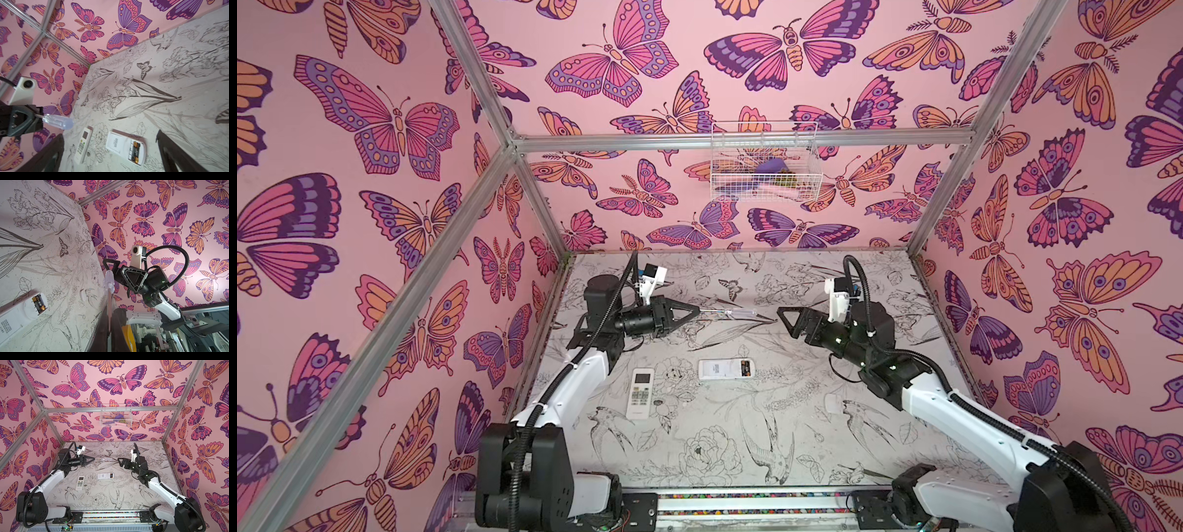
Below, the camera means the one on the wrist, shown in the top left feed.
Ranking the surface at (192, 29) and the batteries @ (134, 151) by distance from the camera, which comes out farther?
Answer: the surface at (192, 29)
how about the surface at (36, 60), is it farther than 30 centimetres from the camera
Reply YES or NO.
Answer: YES
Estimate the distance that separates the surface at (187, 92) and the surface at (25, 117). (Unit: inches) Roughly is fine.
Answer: 17 inches
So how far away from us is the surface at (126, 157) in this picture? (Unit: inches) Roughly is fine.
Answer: 11 inches
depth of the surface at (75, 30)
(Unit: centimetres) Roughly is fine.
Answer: 59 centimetres
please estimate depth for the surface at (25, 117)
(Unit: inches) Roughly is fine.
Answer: 9 inches
